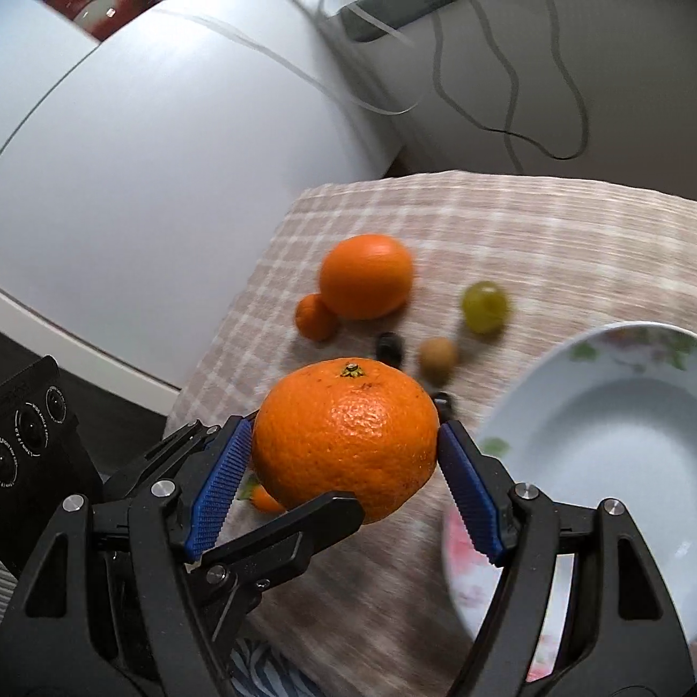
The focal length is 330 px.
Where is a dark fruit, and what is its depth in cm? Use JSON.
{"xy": [388, 345], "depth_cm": 22.2}
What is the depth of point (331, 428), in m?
0.104
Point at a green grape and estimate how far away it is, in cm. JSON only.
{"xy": [484, 307], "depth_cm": 18.6}
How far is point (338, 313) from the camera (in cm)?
25.9
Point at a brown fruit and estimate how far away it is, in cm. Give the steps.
Position in the image: (438, 354)
Edges: (417, 362), (458, 362)
Apparent size = 458 − 417 = 41 px
Actual size ≈ 2.6 cm
Depth = focal length × actual size ÷ apparent size = 330 × 2.6 ÷ 41 = 20.9 cm
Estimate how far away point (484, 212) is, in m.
0.248
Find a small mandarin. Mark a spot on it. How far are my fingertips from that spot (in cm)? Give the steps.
Where the fingertips would meet: pixel (342, 429), depth ≈ 12.9 cm
Small mandarin: pixel (316, 317), depth ≈ 27.0 cm
Ahead = object depth − fingertip depth = 27.0 − 12.9 = 14.1 cm
Right of the fingertips ≈ -2.1 cm
Down from the fingertips ≈ -5.4 cm
Straight-line distance = √(ahead² + right² + down²) = √(14.1² + (-2.1)² + (-5.4)²) = 15.2 cm
